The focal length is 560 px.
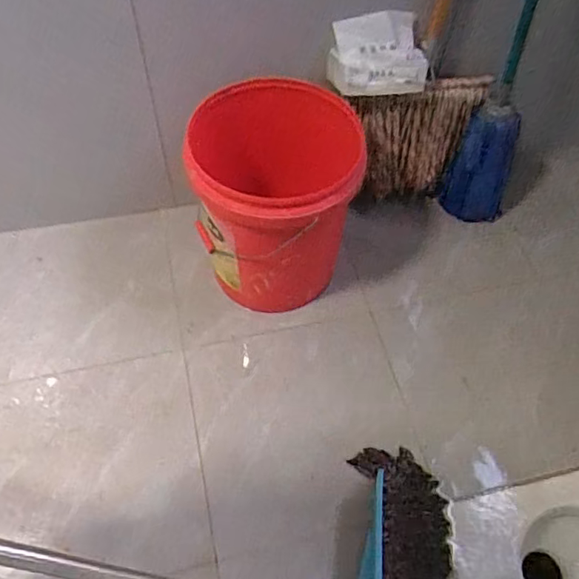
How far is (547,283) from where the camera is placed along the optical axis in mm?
1165

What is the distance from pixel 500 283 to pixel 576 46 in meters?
0.477

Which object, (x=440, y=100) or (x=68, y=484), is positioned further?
(x=440, y=100)

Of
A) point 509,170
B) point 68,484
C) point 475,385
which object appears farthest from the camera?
point 509,170

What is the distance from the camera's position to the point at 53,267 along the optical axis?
3.903 feet

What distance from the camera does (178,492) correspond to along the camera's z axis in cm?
95.8

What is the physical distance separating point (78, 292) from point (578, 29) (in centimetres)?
110.0

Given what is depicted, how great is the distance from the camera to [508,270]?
1.198m

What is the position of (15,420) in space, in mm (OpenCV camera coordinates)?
(-501, 240, 1023)

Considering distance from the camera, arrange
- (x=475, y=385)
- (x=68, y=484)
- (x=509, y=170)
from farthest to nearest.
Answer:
(x=509, y=170) > (x=475, y=385) > (x=68, y=484)

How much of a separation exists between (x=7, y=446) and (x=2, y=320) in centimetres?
25.7

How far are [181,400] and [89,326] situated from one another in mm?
252

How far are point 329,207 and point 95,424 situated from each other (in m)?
0.579

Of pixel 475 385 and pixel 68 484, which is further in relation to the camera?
pixel 475 385

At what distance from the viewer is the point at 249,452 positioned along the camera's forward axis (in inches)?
39.45

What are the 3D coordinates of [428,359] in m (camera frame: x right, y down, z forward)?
(0.271, 0.137, 1.093)

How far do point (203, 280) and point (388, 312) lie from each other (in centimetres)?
38.4

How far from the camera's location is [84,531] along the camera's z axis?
2.997 ft

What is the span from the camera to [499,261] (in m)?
1.212

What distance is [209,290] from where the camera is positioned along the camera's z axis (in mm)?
1137

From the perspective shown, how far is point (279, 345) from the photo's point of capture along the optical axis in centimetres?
112.1

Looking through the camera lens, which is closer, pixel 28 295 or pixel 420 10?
pixel 420 10

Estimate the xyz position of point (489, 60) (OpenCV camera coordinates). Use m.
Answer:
(0.372, -0.425, 1.039)
